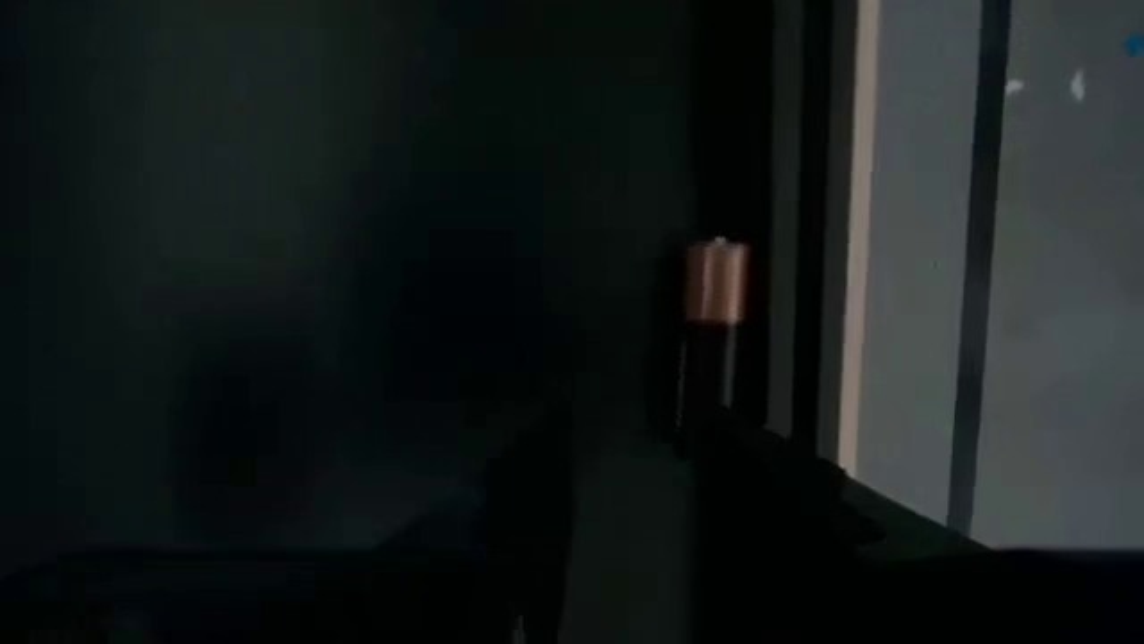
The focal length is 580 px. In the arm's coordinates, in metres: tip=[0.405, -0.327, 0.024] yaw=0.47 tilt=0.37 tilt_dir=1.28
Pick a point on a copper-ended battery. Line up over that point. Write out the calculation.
Copper-ended battery: pixel (714, 340)
Where the gripper would land: (593, 394)
Error right in the picture ≈ 0.022 m
Error up in the picture ≈ 0.013 m
Picture right, in the arm's axes = (cos(yaw), sin(yaw)) = (cos(0.47), sin(0.47)) = (0.892, 0.453)
Picture up, in the arm's axes = (-sin(yaw), cos(yaw)) = (-0.453, 0.892)
Move = error right × picture right + error up × picture up = 0.022 × (0.892, 0.453) + 0.013 × (-0.453, 0.892) = (0.014, 0.022) m
Target = tip + move = (0.405, -0.327) + (0.014, 0.022) = (0.419, -0.305) m
Distance to move = √(0.014² + 0.022²) = 0.026 m
Already lined up (within 0.02 m)? 0.026 ≥ 0.02, so no
